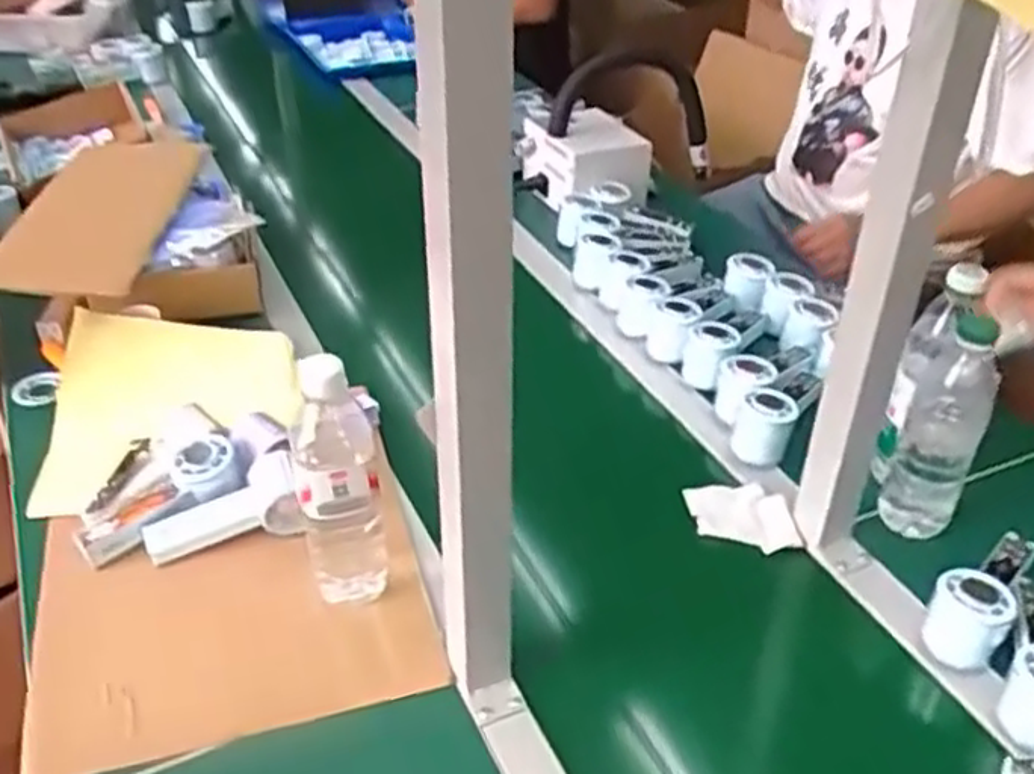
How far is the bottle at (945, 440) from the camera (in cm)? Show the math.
Edges: (986, 314), (905, 537)
Actual span ≈ 20.3 cm
Span in the image = √((986 - 905)² + (537 - 314)²) = 237 px
Focal length ≈ 970 px
Distance from the camera = focal length · actual span / span in the image = 970 · 20.3 / 237 = 83.1 cm
